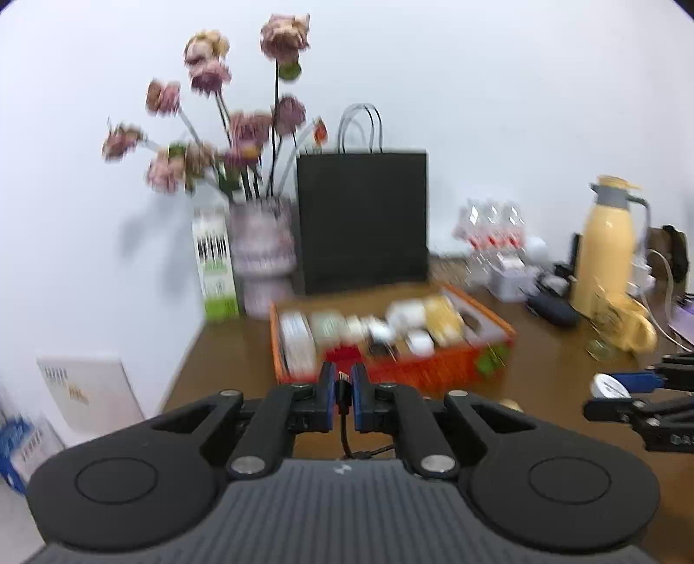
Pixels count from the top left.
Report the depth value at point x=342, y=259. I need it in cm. Depth: 63.4 centimetres.
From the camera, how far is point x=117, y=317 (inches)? About 28.5 inches.
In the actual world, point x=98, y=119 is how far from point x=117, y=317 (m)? roughly 0.531 metres
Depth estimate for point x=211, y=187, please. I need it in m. Its depth is about 0.654 metres.
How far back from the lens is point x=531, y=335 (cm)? Depth: 52.9 centimetres.
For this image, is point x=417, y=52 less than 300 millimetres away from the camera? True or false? False.
